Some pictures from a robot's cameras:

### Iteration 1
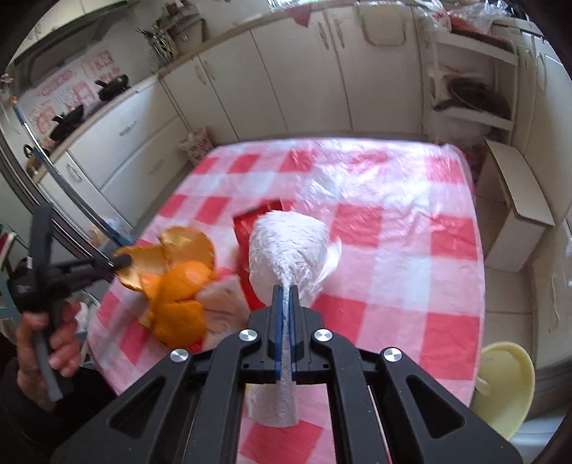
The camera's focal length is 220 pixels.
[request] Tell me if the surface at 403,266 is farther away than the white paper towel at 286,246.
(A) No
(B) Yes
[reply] (B)

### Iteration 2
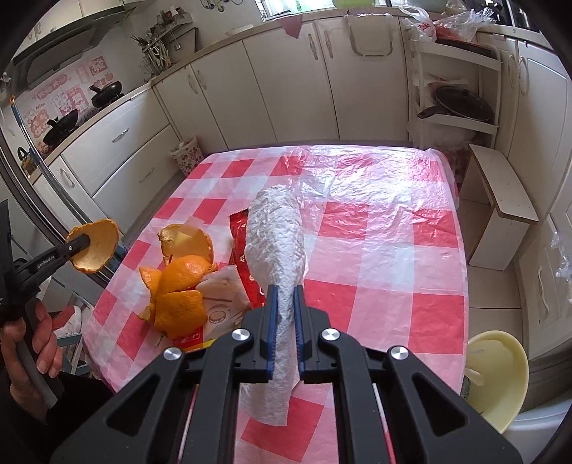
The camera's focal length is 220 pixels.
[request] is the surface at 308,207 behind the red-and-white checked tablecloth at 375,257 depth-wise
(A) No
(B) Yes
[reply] (B)

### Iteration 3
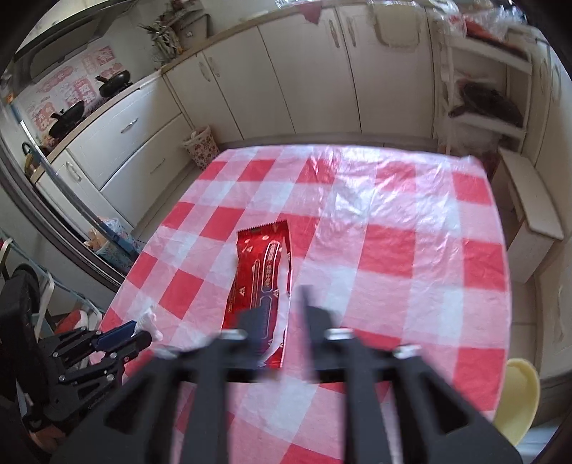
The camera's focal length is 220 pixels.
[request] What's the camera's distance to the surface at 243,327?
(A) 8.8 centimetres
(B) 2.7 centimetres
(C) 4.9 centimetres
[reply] (A)
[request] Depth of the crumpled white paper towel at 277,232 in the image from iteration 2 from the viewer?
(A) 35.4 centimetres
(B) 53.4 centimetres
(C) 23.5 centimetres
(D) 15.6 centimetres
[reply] (D)
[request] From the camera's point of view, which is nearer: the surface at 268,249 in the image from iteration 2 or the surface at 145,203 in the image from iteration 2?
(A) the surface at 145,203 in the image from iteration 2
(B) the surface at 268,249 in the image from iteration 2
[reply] (B)
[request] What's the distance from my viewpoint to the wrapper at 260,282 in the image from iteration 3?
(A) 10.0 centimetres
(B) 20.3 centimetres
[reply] (B)
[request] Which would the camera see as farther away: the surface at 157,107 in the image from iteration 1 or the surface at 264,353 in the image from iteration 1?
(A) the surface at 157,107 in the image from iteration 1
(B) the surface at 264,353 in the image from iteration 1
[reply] (A)
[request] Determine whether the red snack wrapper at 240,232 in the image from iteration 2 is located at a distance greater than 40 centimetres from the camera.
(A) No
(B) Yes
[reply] (A)
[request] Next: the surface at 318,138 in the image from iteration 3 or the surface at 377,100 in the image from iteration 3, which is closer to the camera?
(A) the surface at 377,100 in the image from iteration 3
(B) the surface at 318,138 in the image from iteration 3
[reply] (A)
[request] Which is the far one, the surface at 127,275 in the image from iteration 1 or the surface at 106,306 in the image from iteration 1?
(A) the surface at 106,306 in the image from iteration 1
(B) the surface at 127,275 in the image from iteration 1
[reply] (A)
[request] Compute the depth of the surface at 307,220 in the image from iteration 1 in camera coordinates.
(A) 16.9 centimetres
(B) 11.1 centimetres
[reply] (A)
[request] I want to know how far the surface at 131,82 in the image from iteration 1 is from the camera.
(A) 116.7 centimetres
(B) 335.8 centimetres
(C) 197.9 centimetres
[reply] (A)
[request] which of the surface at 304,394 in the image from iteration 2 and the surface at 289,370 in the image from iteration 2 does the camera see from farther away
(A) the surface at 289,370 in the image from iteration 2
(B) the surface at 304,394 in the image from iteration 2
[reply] (B)
